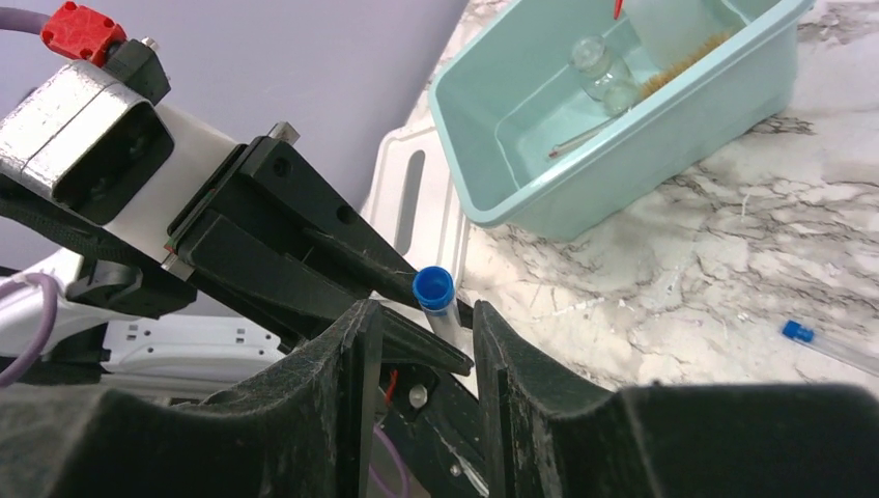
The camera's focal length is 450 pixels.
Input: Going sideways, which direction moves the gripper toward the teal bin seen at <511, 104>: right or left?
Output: right
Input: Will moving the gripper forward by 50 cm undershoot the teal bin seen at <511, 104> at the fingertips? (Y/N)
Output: N
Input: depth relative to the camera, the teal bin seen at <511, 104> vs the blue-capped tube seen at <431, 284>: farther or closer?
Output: farther
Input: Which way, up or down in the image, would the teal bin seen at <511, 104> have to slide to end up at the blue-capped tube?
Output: down
